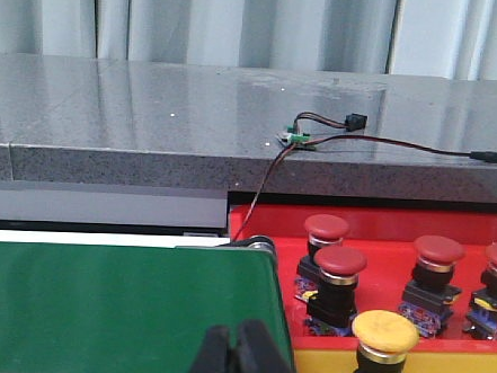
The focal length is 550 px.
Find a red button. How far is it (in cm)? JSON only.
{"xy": [337, 259], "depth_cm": 40.4}
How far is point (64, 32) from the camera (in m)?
1.17
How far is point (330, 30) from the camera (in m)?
1.22
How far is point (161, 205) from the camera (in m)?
0.60
